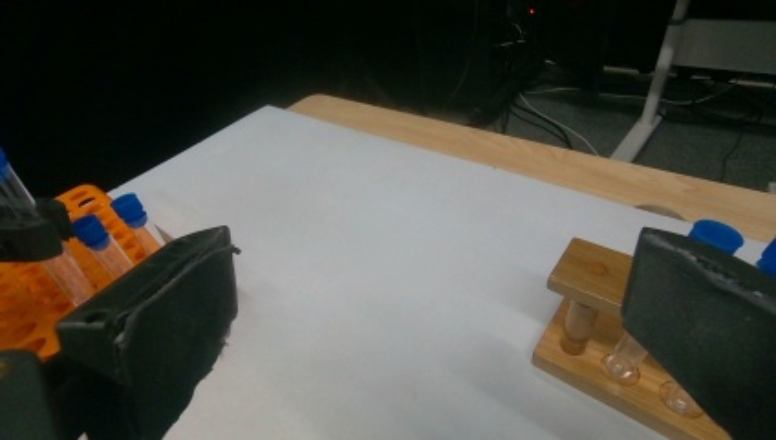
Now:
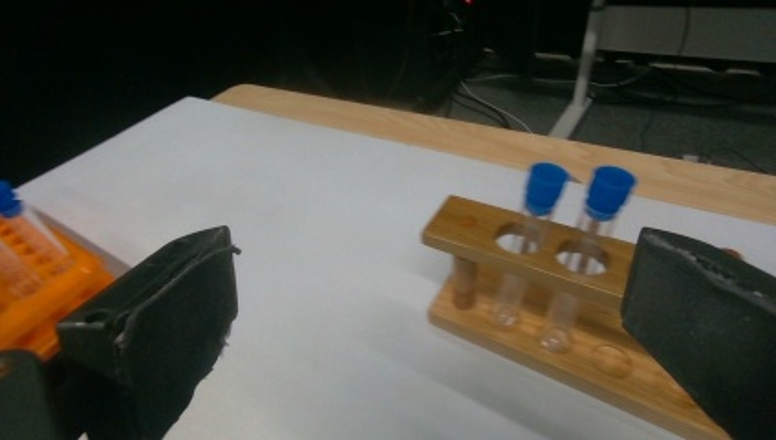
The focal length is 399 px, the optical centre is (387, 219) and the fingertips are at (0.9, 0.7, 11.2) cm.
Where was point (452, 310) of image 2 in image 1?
[561, 355]
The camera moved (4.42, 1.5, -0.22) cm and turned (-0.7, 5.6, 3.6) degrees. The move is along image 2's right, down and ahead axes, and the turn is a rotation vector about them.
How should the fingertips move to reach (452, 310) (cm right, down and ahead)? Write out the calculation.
Match in image 1: (561, 355)
Lens distortion: small
Without the rotation = (561, 355) rotated by (0.7, -5.6, -3.6) degrees = (523, 335)
Shift in x = 523 − 452 = 71 px
Pixels from centre = 523 − 387 = 136 px
Depth = (focal length × move right − pixels from centre × move ahead) / shift = (399 × 4.42 − 136 × (-0.22)) / 71 = (1763.58 − (-29.92)) / 71 = 1793.5 / 71 = 25.3 cm
Right of the camera = (x − centre x) × depth / focal length = (452 − 387) × 25.3 / 399 = 4.1 cm
Down from the camera = (y − centre y) × depth / focal length = (310 − 219) × 25.3 / 399 = 5.8 cm
From the fingertips = (right, down, depth) − fingertips = (4.1, 5.8, 25.3) − (0.9, 0.7, 11.2) = (3.2, 5.1, 14.1) cm
Would the fingertips close on that exact spot? no
